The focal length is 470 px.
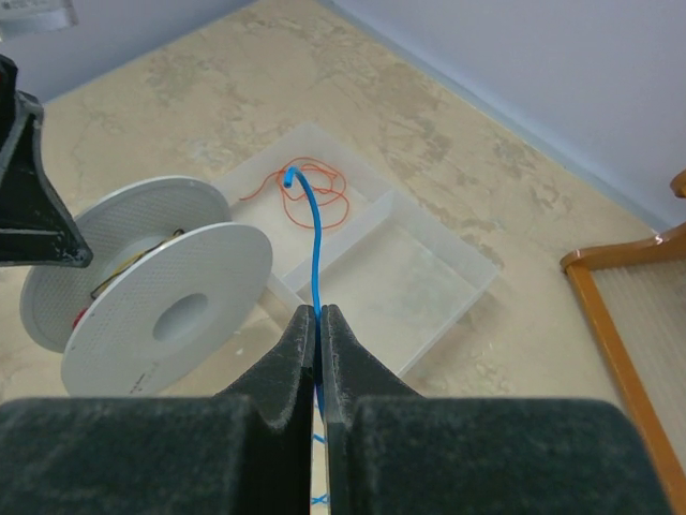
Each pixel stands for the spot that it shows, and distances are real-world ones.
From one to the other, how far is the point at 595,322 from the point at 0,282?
0.648 meters

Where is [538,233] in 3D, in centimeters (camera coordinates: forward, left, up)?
(57.2, -23.5, 2.9)

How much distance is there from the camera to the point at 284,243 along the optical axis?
1.784 feet

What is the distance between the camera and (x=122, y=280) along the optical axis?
295 mm

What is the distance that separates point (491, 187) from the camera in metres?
0.604

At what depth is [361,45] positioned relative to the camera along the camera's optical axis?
0.739m

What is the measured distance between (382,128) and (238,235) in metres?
0.357

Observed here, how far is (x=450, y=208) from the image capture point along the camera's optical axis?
22.97 inches

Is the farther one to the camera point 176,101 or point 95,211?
point 176,101

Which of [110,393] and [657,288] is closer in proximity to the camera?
[110,393]

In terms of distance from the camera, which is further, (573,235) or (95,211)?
(573,235)

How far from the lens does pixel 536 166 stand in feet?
2.055

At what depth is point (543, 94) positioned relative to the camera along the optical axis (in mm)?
620

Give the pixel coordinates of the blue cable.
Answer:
[317,226]

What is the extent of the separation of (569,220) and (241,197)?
40.4 centimetres

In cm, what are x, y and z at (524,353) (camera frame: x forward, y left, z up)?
(49.3, -18.9, -10.1)

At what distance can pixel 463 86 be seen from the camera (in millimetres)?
698

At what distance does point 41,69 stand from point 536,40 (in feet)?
2.246
